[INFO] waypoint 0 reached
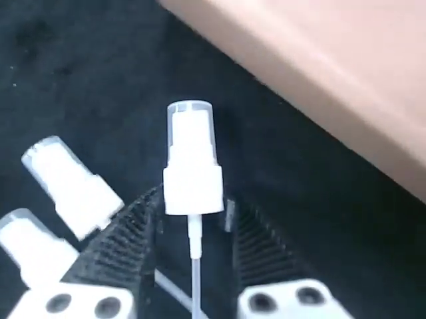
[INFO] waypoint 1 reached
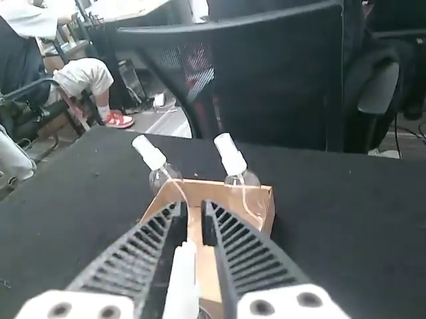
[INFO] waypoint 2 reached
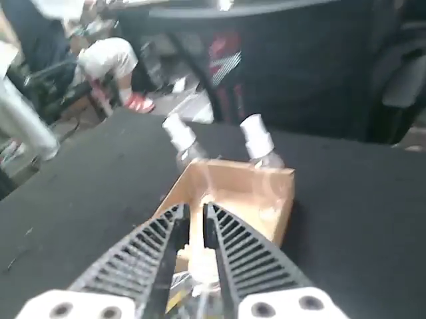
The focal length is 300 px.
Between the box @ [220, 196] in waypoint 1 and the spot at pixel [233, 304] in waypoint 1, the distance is 0.307 metres.
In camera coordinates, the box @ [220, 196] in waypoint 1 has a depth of 0.385 metres.
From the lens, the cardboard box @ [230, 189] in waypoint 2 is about 0.432 metres away.
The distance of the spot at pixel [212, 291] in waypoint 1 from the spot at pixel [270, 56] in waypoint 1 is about 0.387 metres.
